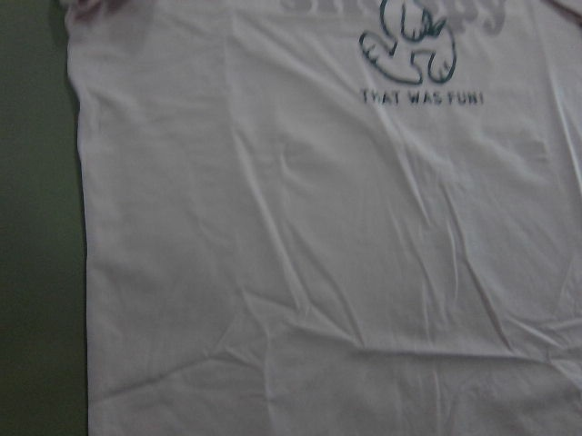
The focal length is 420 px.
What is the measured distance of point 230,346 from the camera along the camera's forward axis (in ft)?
0.863

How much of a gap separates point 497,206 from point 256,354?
0.214 metres

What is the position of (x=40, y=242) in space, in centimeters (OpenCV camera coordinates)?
(-14.8, 1.3, 24.9)

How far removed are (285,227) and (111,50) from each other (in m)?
0.164

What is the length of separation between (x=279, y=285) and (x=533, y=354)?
7.80 inches

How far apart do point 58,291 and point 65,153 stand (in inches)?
3.29

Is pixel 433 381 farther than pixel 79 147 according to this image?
Yes

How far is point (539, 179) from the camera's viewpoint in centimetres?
34.1

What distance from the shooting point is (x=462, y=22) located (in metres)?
0.354

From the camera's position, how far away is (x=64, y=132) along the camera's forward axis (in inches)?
10.33

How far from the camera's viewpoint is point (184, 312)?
0.260m

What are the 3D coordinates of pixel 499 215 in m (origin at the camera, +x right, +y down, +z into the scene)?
(0.161, -0.004, 0.327)

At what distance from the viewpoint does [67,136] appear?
0.263m

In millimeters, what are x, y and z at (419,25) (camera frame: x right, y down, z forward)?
(104, -158, 342)

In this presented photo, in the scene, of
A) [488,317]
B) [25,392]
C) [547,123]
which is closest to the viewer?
[25,392]

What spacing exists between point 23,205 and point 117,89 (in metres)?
0.093

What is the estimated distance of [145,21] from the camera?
0.288 meters

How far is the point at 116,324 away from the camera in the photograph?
9.81 inches

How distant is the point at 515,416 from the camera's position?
11.83 inches

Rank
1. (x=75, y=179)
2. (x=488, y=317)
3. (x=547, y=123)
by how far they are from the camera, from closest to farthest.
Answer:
(x=75, y=179) < (x=488, y=317) < (x=547, y=123)

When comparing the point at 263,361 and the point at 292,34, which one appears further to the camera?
the point at 292,34

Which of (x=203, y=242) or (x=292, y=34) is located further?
(x=292, y=34)

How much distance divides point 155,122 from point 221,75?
0.056 m
